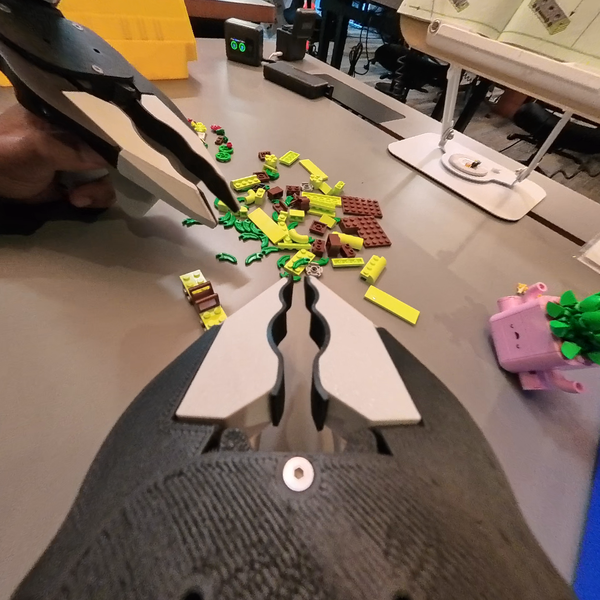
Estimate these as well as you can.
Prompt: Which one is more distant from the lens: point (492, 306) or point (470, 67)? Format: JSON
Response: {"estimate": "point (470, 67)"}

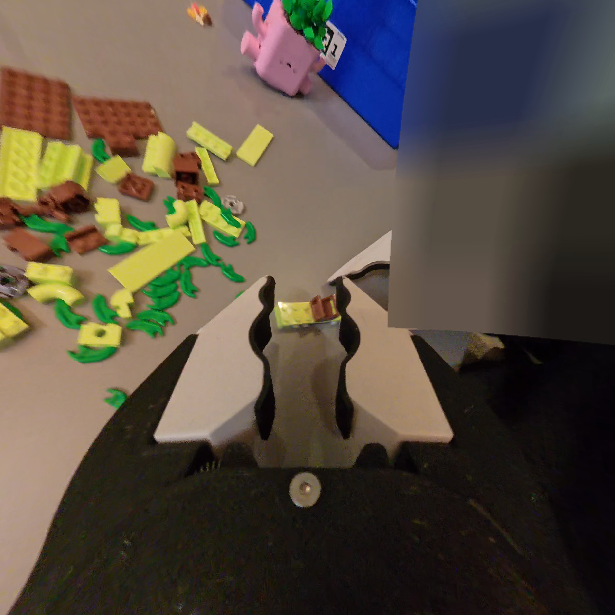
Prompt: Which one is more distant from the lens: point (51, 356) or point (343, 6)? Format: JSON
Response: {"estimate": "point (343, 6)"}

